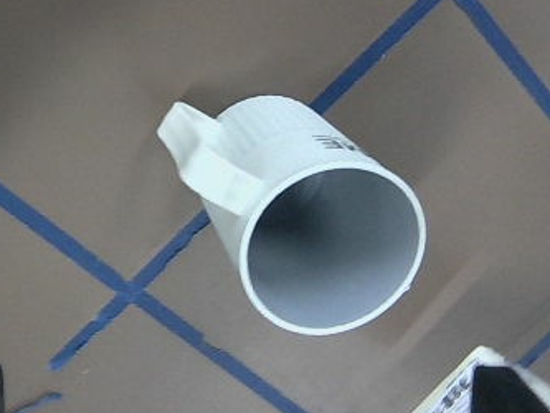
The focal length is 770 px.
Give the distance from the end effector fingertips to the handle.
Around 7.1 inches

How far into the scene is the cup, counting from the camera?
Around 15.3 inches

Is the target, the cup, left or right of where the fingers are?
Right

